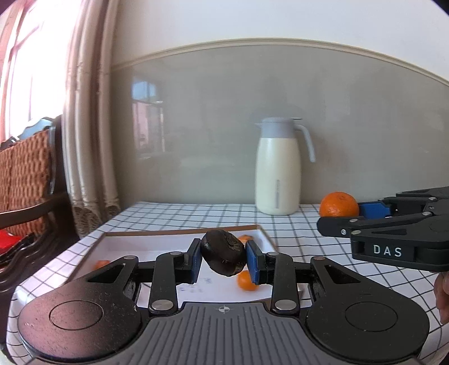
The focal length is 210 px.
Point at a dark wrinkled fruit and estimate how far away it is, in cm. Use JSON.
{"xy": [223, 251], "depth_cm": 13.1}
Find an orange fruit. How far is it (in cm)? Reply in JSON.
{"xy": [337, 203], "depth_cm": 17.9}
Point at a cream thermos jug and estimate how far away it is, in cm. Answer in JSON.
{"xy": [278, 164], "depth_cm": 54.0}
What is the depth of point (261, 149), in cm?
56.5
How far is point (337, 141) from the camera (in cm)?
60.8
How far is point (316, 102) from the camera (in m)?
0.587
